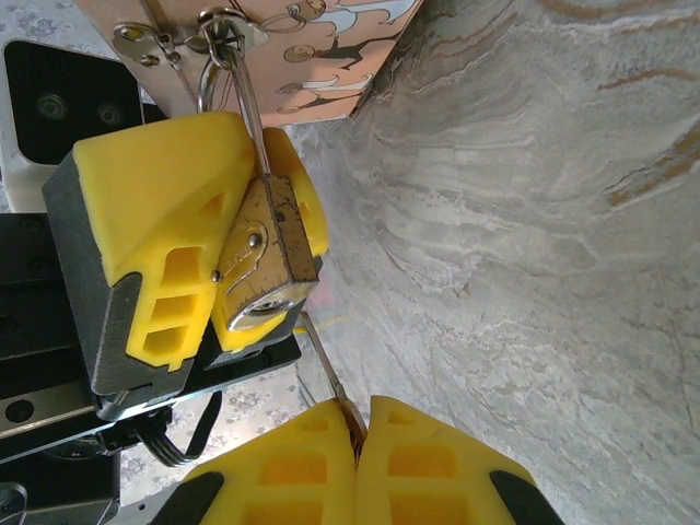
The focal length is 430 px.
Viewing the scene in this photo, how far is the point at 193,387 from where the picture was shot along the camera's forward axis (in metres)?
0.121

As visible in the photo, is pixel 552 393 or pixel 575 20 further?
pixel 552 393

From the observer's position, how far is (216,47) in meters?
0.093

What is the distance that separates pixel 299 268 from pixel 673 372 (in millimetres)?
73

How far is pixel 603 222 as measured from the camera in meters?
0.089

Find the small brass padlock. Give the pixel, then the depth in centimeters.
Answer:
(268,257), 7.8 centimeters

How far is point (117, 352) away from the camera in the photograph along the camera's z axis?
87 millimetres

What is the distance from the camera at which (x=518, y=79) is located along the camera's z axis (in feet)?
0.341

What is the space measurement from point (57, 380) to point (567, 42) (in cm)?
14.1

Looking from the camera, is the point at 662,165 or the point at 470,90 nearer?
the point at 662,165

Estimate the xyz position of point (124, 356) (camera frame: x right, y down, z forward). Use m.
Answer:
(-0.047, 0.020, 0.088)

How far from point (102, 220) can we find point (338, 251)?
0.767ft

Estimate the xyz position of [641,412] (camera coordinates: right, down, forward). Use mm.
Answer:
(61, 32, 89)

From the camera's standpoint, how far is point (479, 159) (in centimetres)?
12.6

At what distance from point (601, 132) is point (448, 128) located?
59 millimetres

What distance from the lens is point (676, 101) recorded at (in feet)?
0.231

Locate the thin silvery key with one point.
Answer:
(326, 372)

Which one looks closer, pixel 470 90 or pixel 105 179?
pixel 105 179

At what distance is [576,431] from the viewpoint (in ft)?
0.355
